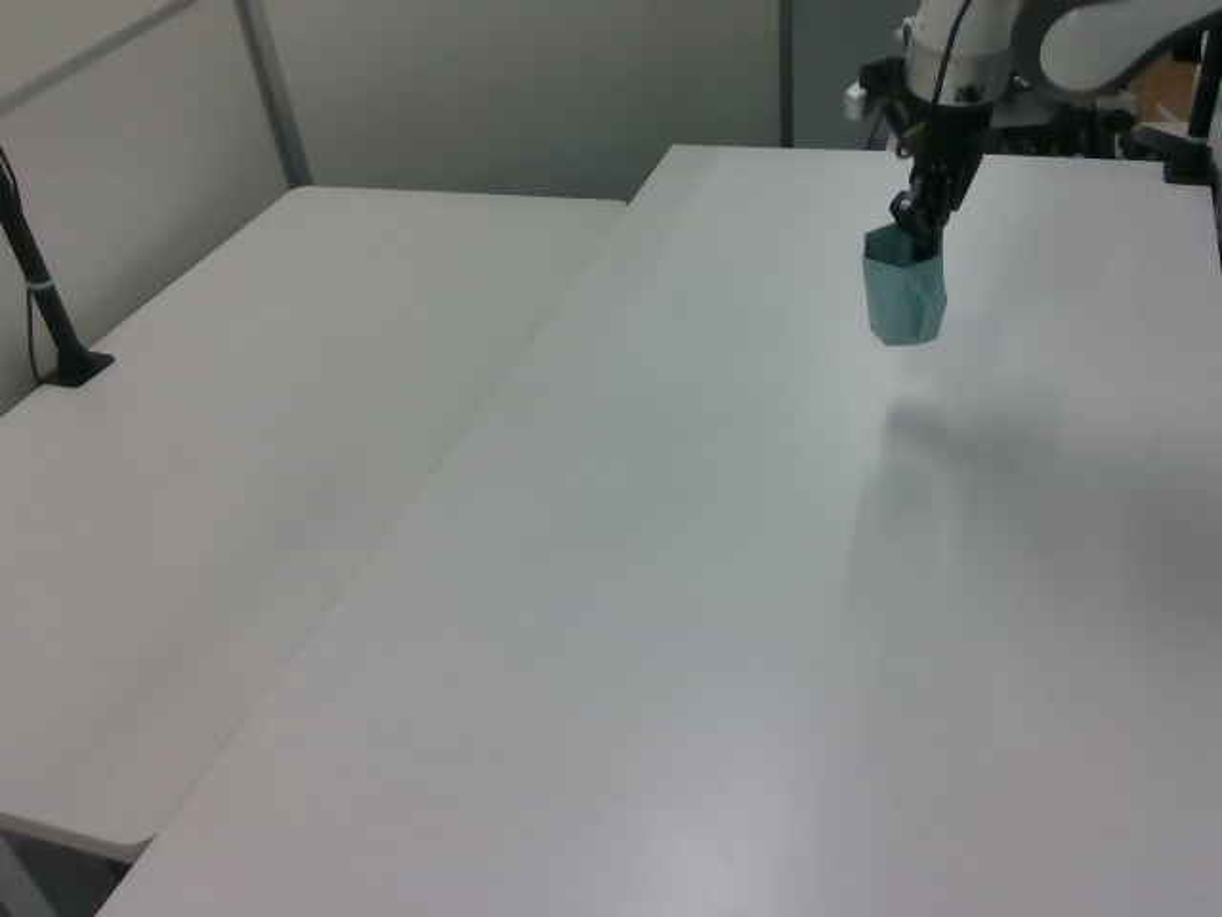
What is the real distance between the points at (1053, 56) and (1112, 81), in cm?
5.1
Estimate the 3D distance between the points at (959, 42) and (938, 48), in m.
0.018
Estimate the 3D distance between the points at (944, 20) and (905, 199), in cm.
16.9
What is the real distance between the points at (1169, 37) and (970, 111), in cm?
20.2
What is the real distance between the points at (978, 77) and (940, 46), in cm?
4.3
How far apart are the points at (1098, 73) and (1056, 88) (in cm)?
3.2
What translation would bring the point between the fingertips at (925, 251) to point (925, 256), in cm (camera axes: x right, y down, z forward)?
-0.3, 0.7, -0.9
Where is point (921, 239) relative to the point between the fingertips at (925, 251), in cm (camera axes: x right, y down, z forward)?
-1.1, -0.6, -2.8
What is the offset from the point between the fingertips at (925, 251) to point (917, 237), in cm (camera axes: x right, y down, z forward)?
-1.5, -0.9, -2.6
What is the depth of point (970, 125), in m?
1.038
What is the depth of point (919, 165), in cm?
107.9
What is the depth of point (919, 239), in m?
1.156
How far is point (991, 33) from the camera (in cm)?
97.3
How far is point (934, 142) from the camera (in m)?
1.055
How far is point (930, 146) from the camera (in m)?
1.059
